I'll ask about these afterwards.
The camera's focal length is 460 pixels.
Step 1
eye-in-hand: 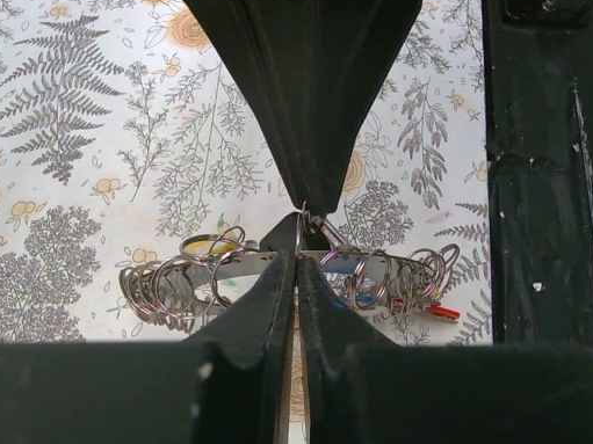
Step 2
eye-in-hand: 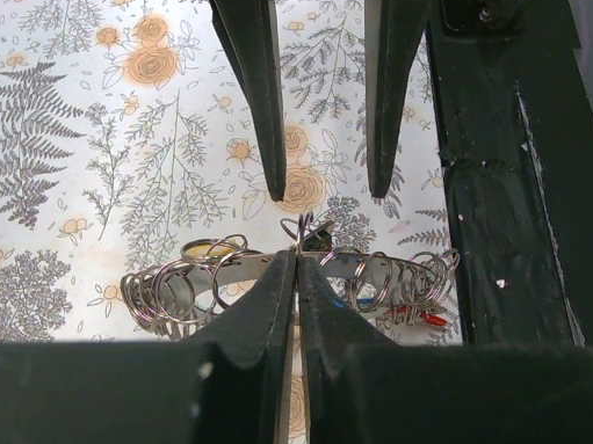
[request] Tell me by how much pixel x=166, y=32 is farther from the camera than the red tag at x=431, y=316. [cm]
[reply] 10.9 centimeters
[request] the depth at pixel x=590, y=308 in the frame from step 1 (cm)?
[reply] 28.6 centimeters
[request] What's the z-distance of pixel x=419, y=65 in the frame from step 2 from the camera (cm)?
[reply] 37.5 centimeters
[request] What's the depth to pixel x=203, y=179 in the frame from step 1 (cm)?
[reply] 32.2 centimeters
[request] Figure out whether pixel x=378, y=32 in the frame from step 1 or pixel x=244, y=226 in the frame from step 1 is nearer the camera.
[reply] pixel x=378, y=32 in the frame from step 1
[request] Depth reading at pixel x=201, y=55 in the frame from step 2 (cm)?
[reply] 38.6 centimeters
